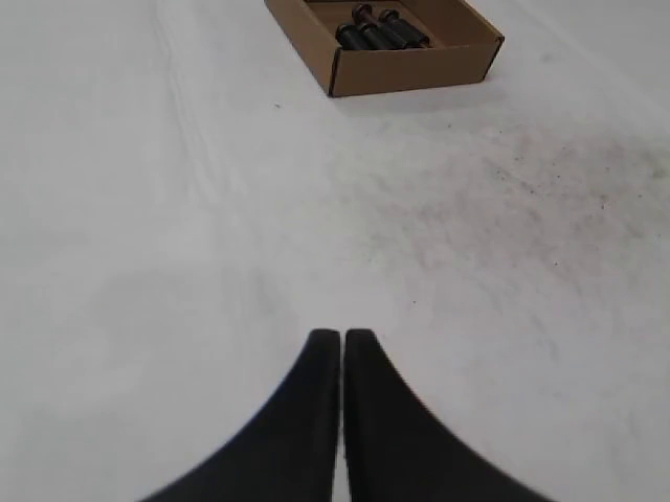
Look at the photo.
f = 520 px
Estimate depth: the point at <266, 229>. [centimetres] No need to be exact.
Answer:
The point at <266, 229> has a depth from the camera of 28 centimetres.
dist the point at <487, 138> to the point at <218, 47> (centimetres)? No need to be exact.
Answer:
The point at <218, 47> lies at a distance from the point at <487, 138> of about 22 centimetres.
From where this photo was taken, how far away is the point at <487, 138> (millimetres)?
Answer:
The point at <487, 138> lies at roughly 389 millimetres from the camera.
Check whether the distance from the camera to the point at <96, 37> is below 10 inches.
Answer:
No.
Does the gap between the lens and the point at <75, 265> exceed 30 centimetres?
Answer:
No.
